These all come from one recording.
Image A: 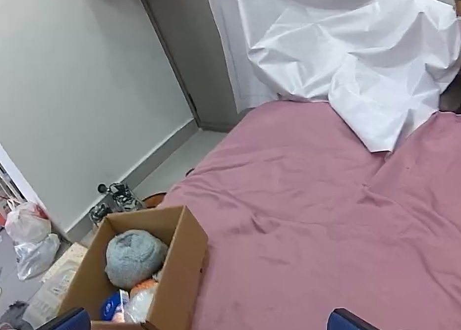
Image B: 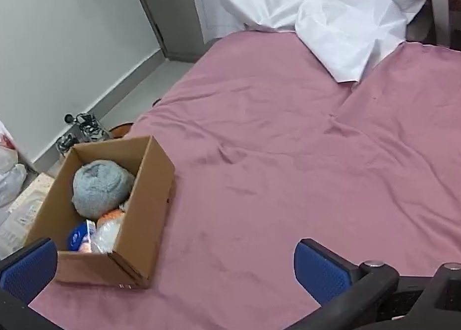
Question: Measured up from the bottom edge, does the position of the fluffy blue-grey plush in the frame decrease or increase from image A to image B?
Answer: increase

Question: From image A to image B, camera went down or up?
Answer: down

